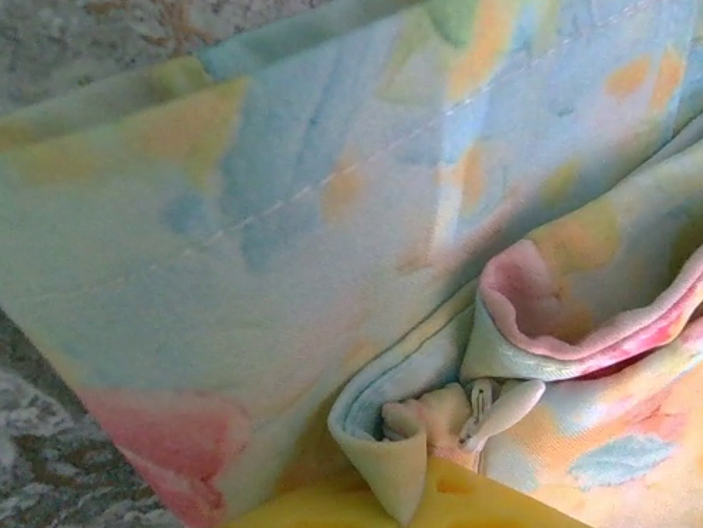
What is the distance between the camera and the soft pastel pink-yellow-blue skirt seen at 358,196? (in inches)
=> 2.9 in
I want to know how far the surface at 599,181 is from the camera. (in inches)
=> 3.5 in
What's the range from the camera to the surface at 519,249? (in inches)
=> 3.3 in
